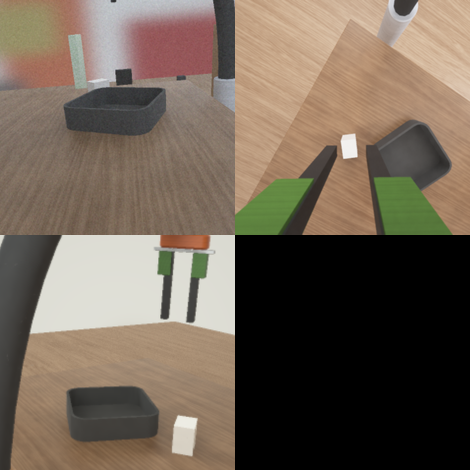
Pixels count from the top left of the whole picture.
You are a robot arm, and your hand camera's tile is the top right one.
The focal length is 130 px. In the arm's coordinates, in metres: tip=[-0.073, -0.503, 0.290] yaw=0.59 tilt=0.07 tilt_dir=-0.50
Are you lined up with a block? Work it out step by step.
Block: at (349, 146)
Spot straight below the gripper: (353, 117)
Gap right in the picture ≈ -0.014 m
Gap up in the picture ≈ -0.081 m
Picture right, in the arm's axes = (cos(yaw), sin(yaw)) = (cos(0.59), sin(0.59)) = (0.831, 0.556)
Picture up, in the arm's axes = (-sin(yaw), cos(yaw)) = (-0.556, 0.831)
Move = gap right · picture right + gap up · picture up = -0.014 · (0.831, 0.556) + (-0.081) · (-0.556, 0.831) = (0.033, -0.075) m
New position = tip + move = (-0.073, -0.503) + (0.033, -0.075) = (-0.040, -0.578) m
Distance to move = √(0.033² + (-0.075)²) = 0.082 m
Lined up (within 0.02 m)? 0.082 ≥ 0.02, so no
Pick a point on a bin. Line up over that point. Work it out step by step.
Bin: at (415, 154)
Spot straight below the gripper: (353, 117)
Gap right in the picture ≈ 0.221 m
Gap up in the picture ≈ -0.139 m
Picture right, in the arm's axes = (cos(yaw), sin(yaw)) = (cos(0.59), sin(0.59)) = (0.831, 0.556)
Picture up, in the arm's axes = (-sin(yaw), cos(yaw)) = (-0.556, 0.831)
Move = gap right · picture right + gap up · picture up = 0.221 · (0.831, 0.556) + (-0.139) · (-0.556, 0.831) = (0.261, 0.007) m
New position = tip + move = (-0.073, -0.503) + (0.261, 0.007) = (0.188, -0.496) m
Distance to move = √(0.261² + 0.007²) = 0.261 m
Already lined up (within 0.02 m)? 0.261 ≥ 0.02, so no
